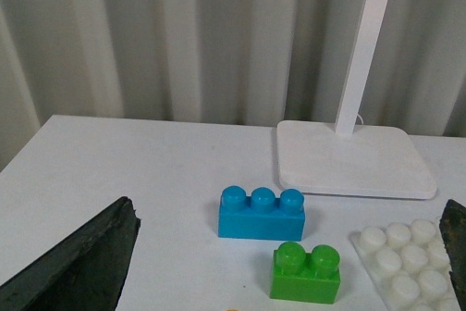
**Question:** Is it true that the green brick located at (304, 278) is anywhere but the left half of the image?
**Answer:** yes

**Question:** Turning the camera which way, right or left, would succeed in moving the green brick located at (304, 278) toward the centre of the frame?
**Answer:** right

